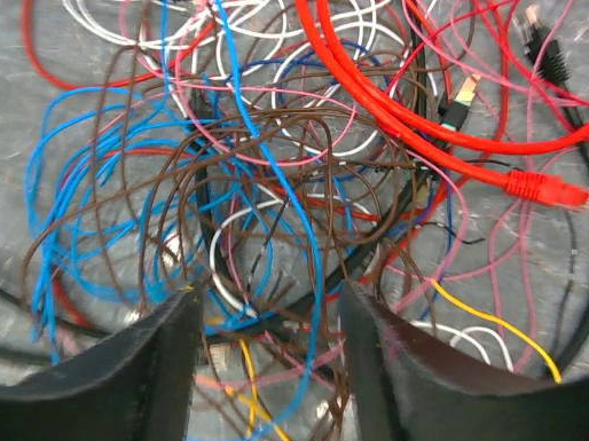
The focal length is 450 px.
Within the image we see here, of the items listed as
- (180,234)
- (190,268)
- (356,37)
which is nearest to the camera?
(180,234)

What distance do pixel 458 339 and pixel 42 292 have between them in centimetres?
20.9

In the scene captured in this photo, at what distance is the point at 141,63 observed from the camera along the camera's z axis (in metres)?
0.25

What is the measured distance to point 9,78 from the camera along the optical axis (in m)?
0.25

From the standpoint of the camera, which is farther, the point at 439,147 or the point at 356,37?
the point at 356,37

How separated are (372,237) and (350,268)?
19mm

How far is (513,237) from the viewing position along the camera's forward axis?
0.23 m

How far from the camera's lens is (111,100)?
0.24 meters

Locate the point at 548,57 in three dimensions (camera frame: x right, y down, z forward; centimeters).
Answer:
(12.9, -8.3, 23.3)

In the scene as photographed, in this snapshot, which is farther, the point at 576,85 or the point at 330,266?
the point at 576,85

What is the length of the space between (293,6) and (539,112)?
0.477ft

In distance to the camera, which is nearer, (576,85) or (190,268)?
(190,268)

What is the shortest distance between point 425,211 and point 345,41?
0.330ft

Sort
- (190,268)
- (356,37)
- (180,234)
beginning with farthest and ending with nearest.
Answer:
(356,37)
(190,268)
(180,234)

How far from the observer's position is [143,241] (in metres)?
0.21

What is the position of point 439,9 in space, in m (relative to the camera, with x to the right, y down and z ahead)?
(0.081, -0.118, 0.255)

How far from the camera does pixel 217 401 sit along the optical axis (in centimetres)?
21.8

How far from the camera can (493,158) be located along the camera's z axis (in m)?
0.24

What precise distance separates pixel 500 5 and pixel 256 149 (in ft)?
0.51

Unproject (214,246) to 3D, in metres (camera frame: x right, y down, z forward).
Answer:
(-0.039, 0.013, 0.218)

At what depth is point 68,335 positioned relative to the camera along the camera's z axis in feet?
0.72

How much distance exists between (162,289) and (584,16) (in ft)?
0.91

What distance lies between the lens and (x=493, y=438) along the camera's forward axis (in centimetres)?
3.9
